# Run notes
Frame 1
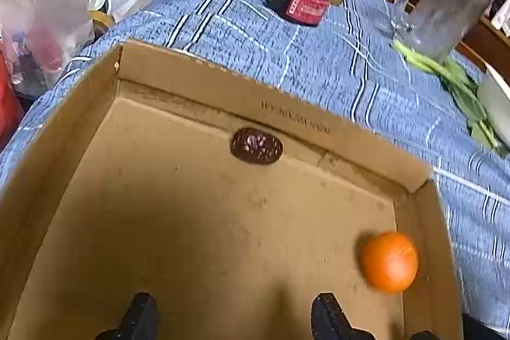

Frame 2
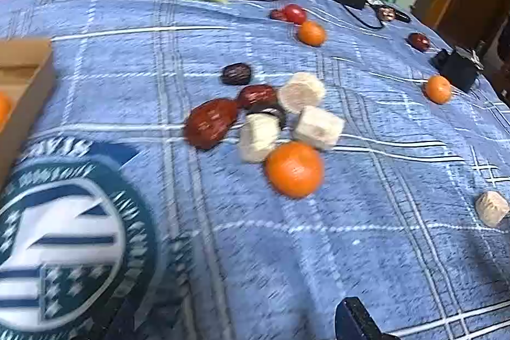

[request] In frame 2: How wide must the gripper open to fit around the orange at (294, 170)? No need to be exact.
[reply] Roughly 0.03 meters.
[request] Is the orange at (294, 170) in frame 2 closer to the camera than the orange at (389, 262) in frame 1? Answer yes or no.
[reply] No.
